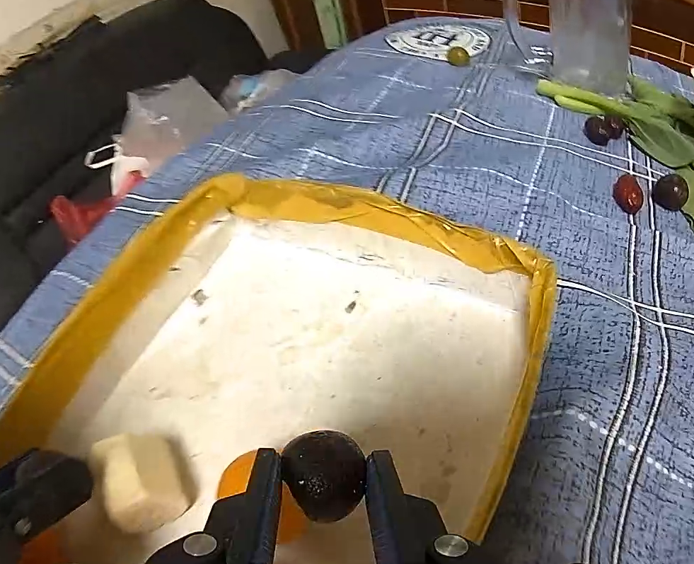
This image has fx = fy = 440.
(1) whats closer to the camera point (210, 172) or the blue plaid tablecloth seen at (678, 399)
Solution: blue plaid tablecloth seen at (678, 399)
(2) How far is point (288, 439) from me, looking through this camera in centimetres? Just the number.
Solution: 17.0
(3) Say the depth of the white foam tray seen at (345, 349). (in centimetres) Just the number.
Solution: 19.6
